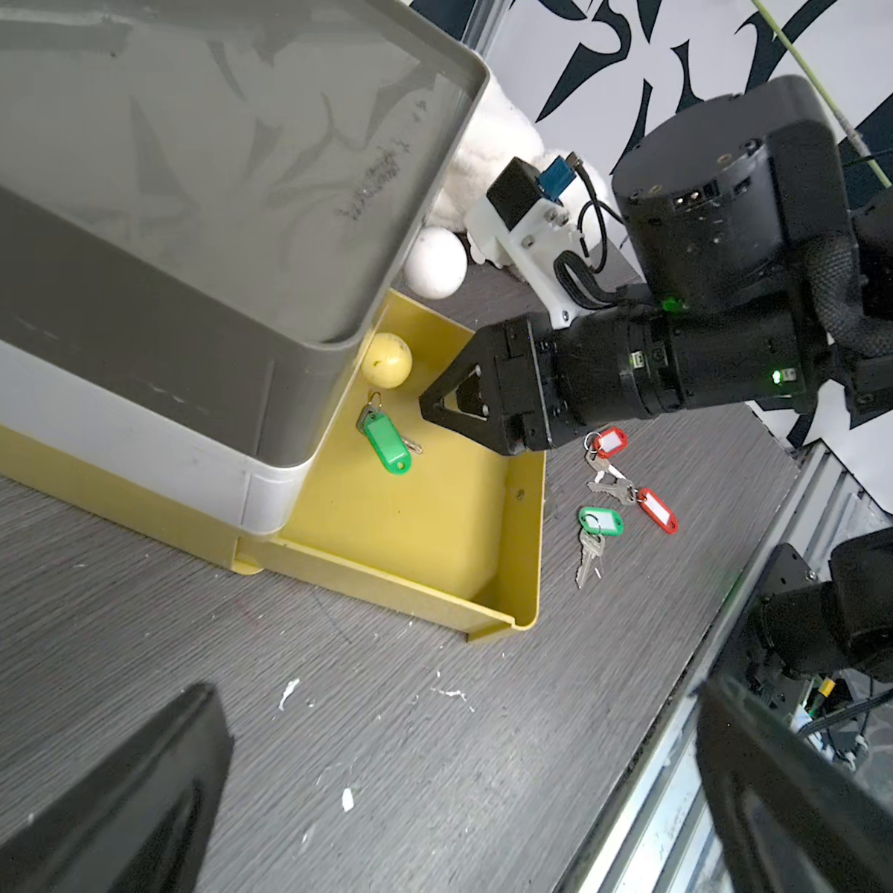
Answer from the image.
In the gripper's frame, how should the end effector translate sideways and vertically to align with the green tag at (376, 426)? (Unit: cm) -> Left 5.6 centimetres / down 7.5 centimetres.
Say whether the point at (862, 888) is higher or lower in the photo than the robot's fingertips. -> Lower.
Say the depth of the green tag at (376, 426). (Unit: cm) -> About 36.6 centimetres.
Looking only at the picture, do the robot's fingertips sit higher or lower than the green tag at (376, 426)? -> Lower.
